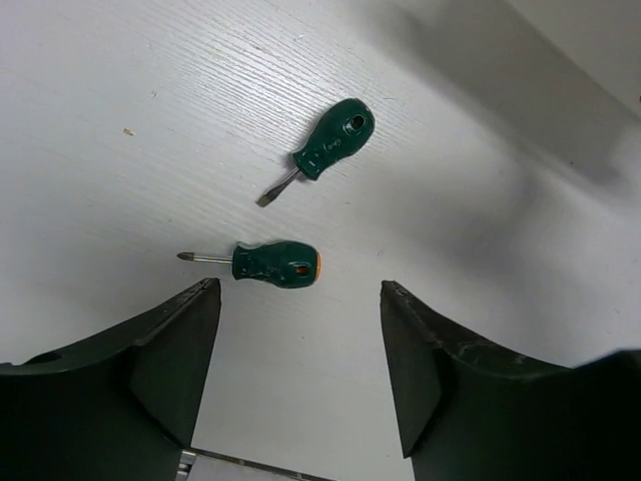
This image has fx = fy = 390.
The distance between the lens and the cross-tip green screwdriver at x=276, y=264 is 27 cm.
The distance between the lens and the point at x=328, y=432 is 34 cm.
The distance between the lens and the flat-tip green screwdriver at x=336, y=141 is 26 cm.
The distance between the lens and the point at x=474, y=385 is 6 cm.
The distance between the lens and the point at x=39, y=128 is 24 cm.
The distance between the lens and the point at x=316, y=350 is 32 cm.
